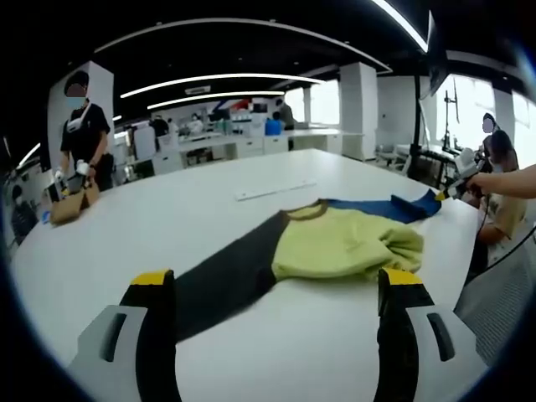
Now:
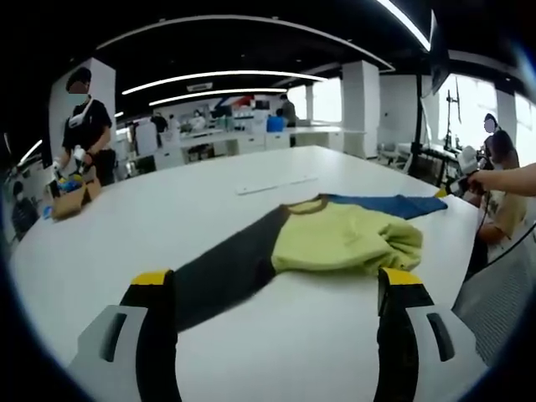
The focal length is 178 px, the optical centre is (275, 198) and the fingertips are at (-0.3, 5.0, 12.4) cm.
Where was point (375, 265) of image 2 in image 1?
[376, 271]
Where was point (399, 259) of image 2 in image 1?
[400, 264]
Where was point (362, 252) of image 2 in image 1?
[363, 259]
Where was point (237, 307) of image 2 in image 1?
[238, 316]
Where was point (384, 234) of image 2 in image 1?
[385, 240]
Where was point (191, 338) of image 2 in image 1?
[192, 346]
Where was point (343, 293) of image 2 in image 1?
[344, 300]
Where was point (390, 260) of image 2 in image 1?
[391, 265]
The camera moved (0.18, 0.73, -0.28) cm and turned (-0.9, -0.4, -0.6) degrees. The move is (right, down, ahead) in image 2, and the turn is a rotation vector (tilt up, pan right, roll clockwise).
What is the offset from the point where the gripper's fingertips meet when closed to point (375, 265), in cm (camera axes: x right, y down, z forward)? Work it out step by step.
Same point in image 1: (376, 271)
Lens distortion: too large to triangulate
Depth: about 23.1 cm
Right of the camera: about 15.6 cm
Down from the camera: about 10.5 cm
Offset = (right, down, depth) - fingertips = (15.6, 10.5, 23.1) - (-0.3, 5.0, 12.4) = (15.9, 5.5, 10.7) cm
Is that point where the fingertips would close? no
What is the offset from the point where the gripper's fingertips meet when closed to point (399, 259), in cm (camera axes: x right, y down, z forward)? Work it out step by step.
Same point in image 1: (400, 264)
Lens distortion: too large to triangulate
Depth: about 23.7 cm
Right of the camera: about 21.1 cm
Down from the camera: about 10.4 cm
Offset = (right, down, depth) - fingertips = (21.1, 10.4, 23.7) - (-0.3, 5.0, 12.4) = (21.4, 5.4, 11.3) cm
Is that point where the fingertips would close? no
